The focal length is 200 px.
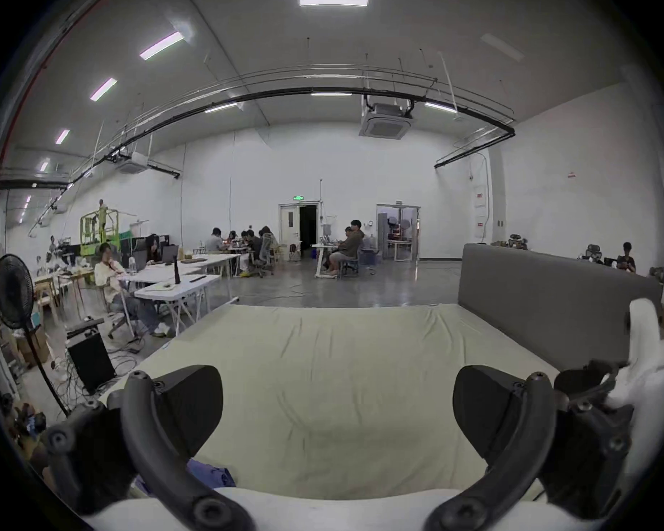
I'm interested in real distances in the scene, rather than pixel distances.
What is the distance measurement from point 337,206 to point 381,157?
99.53 inches

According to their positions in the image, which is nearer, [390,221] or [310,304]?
[310,304]

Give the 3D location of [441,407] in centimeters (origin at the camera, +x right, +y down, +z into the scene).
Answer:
(36.9, 48.5, 52.1)

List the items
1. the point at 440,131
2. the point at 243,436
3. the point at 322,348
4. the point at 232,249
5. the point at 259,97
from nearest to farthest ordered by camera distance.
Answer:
the point at 243,436 < the point at 322,348 < the point at 259,97 < the point at 232,249 < the point at 440,131

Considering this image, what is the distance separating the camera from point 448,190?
688.9 cm

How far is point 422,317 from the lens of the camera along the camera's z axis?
128.0 centimetres

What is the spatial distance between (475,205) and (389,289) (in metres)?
6.210

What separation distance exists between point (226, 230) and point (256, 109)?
4.544 m

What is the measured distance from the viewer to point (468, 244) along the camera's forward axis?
4.465 ft

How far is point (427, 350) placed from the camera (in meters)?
0.890

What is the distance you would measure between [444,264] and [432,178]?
131.76 inches

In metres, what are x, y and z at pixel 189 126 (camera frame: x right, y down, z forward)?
(-5.416, -5.248, 5.328)

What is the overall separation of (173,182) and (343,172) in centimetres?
743.3

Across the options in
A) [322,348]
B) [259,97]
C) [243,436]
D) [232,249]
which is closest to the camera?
[243,436]

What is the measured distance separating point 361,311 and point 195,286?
1.189 m

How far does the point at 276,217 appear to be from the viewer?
7161 millimetres

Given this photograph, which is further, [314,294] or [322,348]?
[314,294]

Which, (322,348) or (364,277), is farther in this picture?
(364,277)

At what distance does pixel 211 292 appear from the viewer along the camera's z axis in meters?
3.513

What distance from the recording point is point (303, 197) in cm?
705.4

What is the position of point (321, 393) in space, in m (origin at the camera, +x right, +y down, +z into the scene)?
(-0.041, 0.469, 0.659)

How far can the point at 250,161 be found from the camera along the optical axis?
6807 millimetres

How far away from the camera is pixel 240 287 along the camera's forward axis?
3.884 metres
